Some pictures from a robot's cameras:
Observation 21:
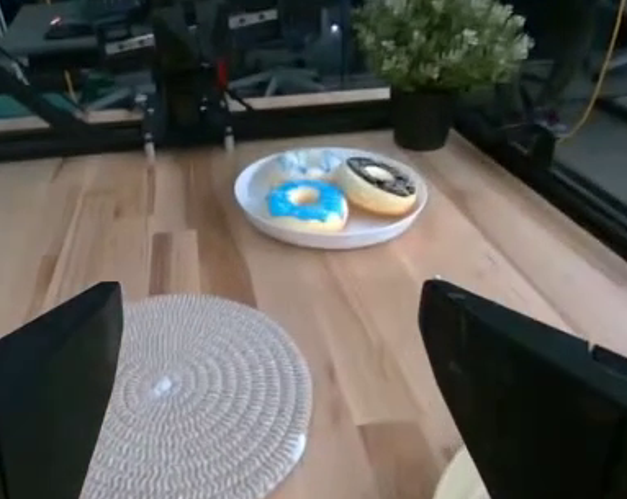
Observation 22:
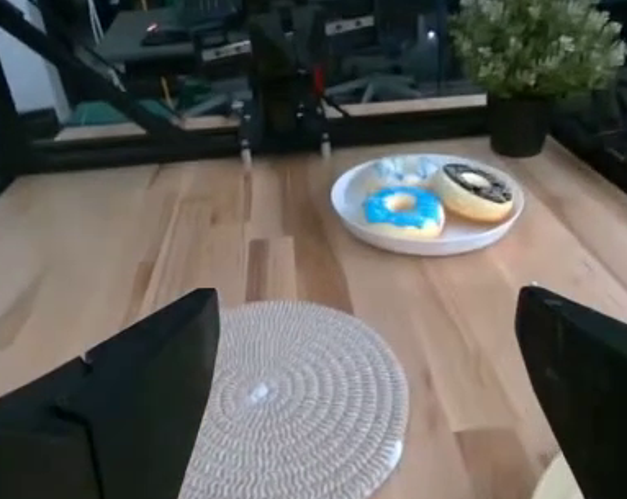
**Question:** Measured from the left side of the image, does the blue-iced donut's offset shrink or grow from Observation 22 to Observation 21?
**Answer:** shrink

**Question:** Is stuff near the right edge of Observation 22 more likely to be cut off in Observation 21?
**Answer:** no

